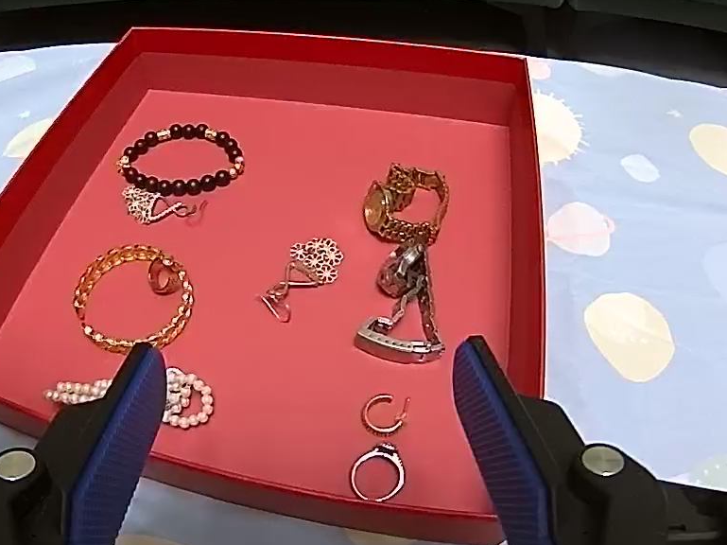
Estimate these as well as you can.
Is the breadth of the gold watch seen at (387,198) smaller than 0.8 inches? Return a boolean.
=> false
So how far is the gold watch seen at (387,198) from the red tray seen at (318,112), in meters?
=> around 0.096 meters
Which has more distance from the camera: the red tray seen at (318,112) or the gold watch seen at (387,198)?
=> the red tray
